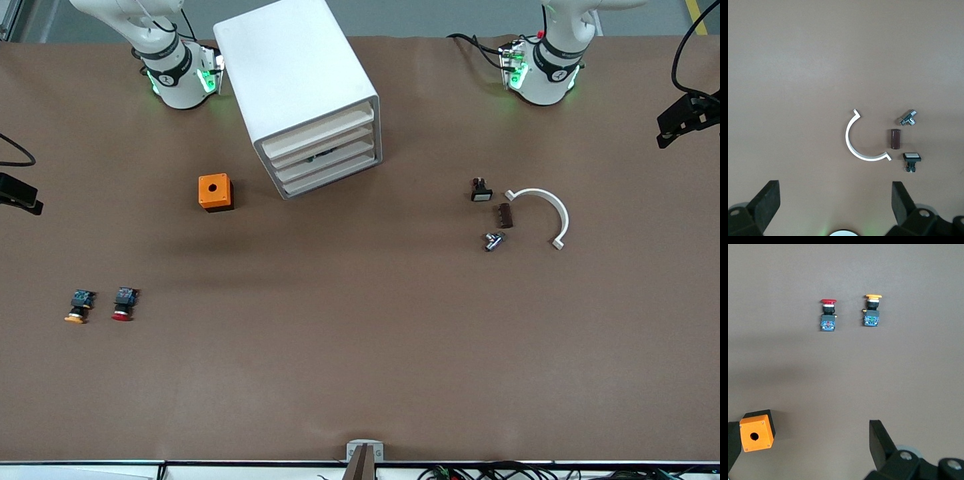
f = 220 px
How far left or right, up or down, and forward or back must the fingertips move to reach the button at [827, 314]?
A: left 36 mm, down 89 mm, forward 387 mm
B: right 36 mm, down 89 mm, forward 387 mm
C: right 36 mm, up 89 mm, forward 387 mm
D: left 36 mm, up 89 mm, forward 387 mm
C
